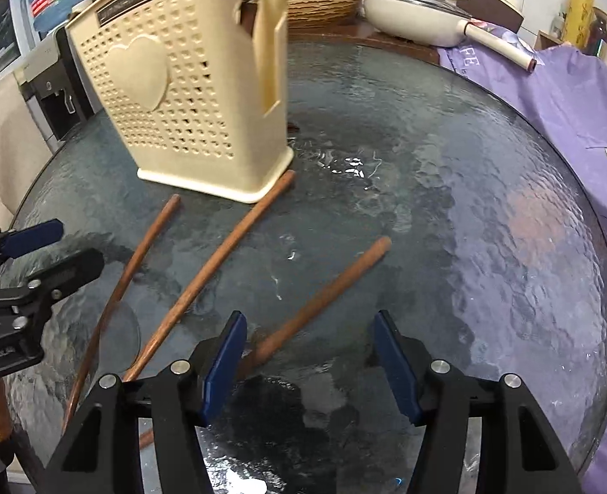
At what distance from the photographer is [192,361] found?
0.080m

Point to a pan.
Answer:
(416,16)

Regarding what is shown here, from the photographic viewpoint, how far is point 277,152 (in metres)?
0.177

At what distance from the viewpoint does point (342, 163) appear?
0.195 meters

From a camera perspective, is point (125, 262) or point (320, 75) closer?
point (125, 262)

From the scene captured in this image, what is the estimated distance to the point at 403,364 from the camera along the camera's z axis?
0.079 meters

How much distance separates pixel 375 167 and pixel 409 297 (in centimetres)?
10.6

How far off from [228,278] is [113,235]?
0.363ft

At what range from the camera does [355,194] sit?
17.7 centimetres

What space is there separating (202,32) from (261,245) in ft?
0.396

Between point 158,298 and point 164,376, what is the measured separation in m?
0.083

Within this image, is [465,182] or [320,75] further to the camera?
[320,75]

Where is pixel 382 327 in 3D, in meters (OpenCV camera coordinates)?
(0.033, 0.034, 0.105)

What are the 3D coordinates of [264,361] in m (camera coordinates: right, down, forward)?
(-0.020, 0.056, 0.121)

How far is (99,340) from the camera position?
0.120 metres

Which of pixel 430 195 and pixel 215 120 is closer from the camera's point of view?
pixel 215 120

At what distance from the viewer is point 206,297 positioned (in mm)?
139

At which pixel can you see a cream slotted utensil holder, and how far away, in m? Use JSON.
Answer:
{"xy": [189, 111], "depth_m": 0.123}

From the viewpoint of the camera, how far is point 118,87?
115mm
